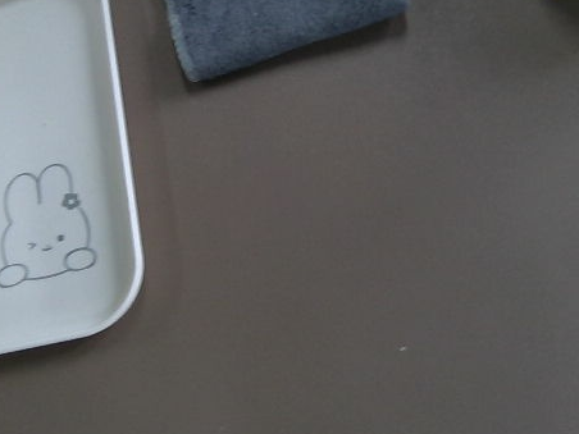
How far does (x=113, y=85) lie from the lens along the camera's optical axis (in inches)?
12.76

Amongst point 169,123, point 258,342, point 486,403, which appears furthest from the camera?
point 169,123

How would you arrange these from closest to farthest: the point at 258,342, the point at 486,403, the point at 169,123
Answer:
the point at 486,403 < the point at 258,342 < the point at 169,123

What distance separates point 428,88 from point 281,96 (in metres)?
0.076

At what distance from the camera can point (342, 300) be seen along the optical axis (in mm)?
293

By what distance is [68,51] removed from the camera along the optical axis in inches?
13.41

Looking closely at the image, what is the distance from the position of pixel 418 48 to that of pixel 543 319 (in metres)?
0.146

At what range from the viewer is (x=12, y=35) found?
0.349 meters

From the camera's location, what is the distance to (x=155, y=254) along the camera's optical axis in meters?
0.311

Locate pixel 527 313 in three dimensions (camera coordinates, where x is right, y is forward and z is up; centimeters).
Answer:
(10.8, 27.9, -4.4)

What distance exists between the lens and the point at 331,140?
30.8 centimetres

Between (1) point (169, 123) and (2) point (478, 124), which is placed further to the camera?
(1) point (169, 123)

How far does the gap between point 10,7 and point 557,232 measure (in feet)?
1.095

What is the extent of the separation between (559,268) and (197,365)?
17.8 centimetres

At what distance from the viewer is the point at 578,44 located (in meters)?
0.296

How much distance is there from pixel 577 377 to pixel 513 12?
0.584 feet

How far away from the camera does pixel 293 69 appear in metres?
0.318

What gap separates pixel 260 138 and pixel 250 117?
0.045ft

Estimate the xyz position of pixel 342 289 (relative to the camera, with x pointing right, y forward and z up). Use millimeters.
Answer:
(26, 293, -36)

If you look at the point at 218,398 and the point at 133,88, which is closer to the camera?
the point at 218,398

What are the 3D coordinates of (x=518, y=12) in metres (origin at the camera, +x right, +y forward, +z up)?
(0.115, 0.304, 0.103)

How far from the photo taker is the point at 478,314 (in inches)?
11.10
